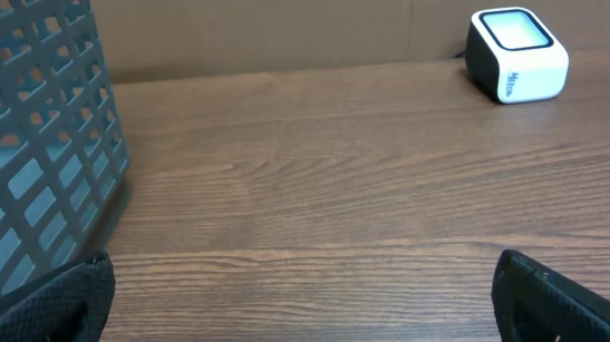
<question>how much do we shift the wrist sideways to center the fingers on the basket at (34, 158)
Round it.</question>
<answer>left by 17 cm</answer>
<question>The basket at (34, 158) — depth? Round it.</question>
<answer>24 cm</answer>
